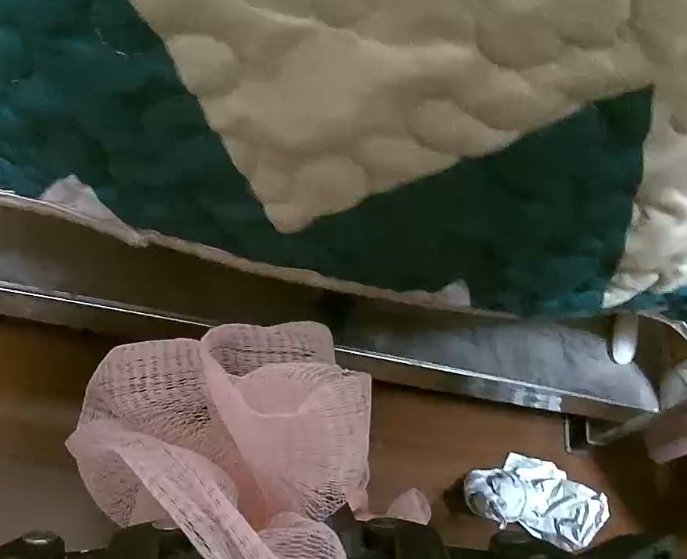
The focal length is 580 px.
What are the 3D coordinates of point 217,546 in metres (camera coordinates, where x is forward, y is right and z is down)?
(0.092, -0.021, 0.046)

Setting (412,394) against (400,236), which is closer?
(400,236)

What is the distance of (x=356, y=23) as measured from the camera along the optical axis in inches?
4.61

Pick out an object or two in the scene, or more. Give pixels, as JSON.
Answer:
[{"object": "bunched pink mesh net", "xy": [251, 414]}]

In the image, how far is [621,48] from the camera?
0.120 m

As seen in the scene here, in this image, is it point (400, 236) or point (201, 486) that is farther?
point (400, 236)

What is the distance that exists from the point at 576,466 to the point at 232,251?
1.306ft

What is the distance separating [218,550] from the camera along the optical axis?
9.2 centimetres

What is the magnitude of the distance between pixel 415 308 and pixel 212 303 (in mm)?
115

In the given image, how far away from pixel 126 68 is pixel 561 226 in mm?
132

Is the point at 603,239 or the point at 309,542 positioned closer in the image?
the point at 309,542

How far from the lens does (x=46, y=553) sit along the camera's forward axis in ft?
0.253

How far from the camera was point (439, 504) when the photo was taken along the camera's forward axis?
0.400 m

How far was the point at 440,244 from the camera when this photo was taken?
185mm

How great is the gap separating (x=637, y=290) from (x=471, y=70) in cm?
13.0

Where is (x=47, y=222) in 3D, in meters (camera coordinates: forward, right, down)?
(0.272, -0.150, -0.033)

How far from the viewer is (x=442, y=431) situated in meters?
0.428

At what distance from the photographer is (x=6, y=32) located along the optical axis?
0.112 metres
